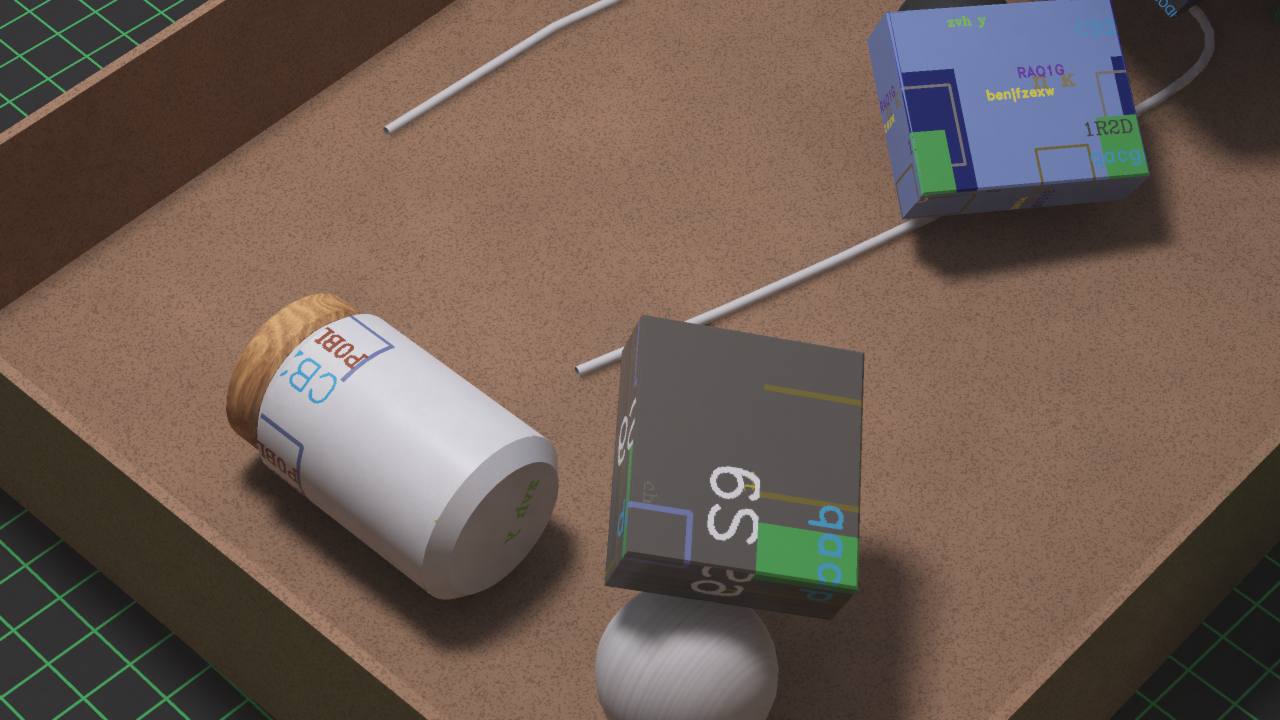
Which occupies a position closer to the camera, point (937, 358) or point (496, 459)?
point (496, 459)

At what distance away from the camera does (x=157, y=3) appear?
1076 millimetres

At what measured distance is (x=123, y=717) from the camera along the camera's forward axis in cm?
85.0

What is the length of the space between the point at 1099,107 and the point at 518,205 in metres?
0.22

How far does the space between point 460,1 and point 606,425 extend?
9.06 inches

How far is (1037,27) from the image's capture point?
0.97m

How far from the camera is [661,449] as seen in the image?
0.80 meters

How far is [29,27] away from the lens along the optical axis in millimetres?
1065

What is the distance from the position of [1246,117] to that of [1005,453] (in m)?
0.20

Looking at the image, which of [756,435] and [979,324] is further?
[979,324]

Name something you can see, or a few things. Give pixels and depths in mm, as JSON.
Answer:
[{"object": "box", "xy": [1006, 107], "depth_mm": 960}]

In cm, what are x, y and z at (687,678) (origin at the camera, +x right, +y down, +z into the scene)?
(1.4, 9.5, 79.8)

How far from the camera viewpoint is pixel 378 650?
865 millimetres

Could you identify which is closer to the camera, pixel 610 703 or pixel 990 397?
pixel 610 703

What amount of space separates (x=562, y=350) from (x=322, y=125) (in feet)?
0.49

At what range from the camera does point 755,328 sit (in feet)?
3.15

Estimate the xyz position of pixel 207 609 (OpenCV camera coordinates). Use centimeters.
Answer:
(-13.6, 7.8, 83.7)

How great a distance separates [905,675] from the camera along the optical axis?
33.89 inches
